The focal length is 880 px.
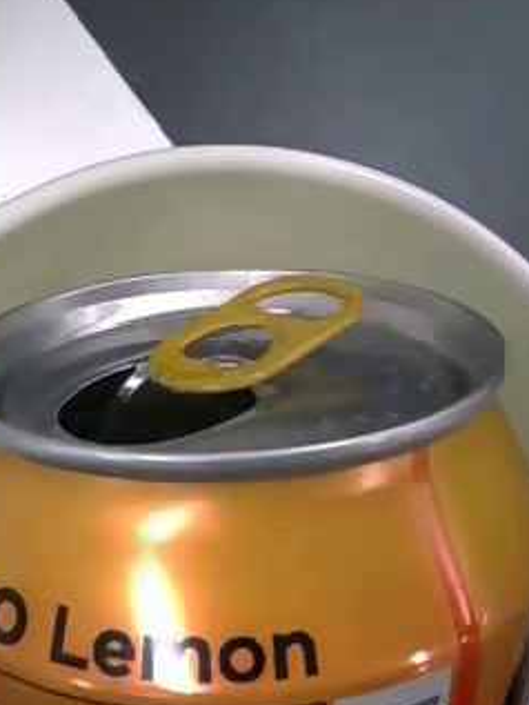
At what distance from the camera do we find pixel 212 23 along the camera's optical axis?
0.81 m

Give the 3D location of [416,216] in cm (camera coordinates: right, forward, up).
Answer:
(3.6, 20.9, 3.2)

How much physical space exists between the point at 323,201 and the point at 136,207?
1.74 inches

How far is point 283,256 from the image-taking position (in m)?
0.23

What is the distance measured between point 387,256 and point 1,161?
0.885 feet

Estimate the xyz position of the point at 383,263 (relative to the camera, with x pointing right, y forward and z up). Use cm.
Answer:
(3.0, 22.5, 2.2)

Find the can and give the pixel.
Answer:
(221,654)

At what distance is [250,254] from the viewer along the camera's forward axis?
0.769ft

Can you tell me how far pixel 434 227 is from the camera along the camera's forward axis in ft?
0.69

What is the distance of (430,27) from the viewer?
0.85m

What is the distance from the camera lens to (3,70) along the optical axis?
434 millimetres

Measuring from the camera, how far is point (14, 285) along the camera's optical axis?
0.21 m

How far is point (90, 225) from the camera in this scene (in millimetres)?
205
